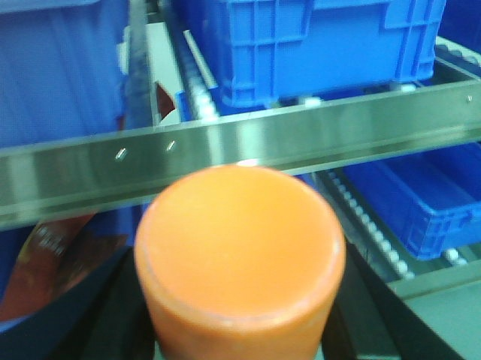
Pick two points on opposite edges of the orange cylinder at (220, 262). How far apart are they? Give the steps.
Physical size ≈ 4.5 cm
Edges: (135, 262), (345, 262)
Apparent size = 345 − 135 = 210 px
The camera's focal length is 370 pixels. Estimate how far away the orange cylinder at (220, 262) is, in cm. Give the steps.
Distance = focal length × physical size ÷ apparent size = 370 × 4.5 ÷ 210 = 7.9 cm
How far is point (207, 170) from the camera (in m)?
0.10
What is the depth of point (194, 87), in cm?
60.2
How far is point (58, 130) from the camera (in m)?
0.42
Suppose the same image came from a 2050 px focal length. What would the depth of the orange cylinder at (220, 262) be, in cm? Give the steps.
Distance = focal length × physical size ÷ apparent size = 2050 × 4.5 ÷ 210 = 43.9 cm
